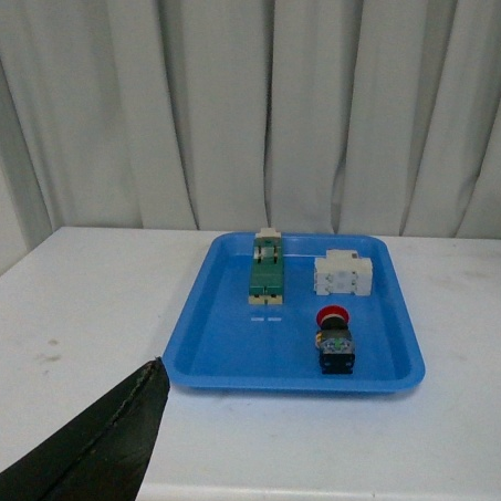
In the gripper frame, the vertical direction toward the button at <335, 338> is down.
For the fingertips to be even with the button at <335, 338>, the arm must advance 28.9 centimetres.
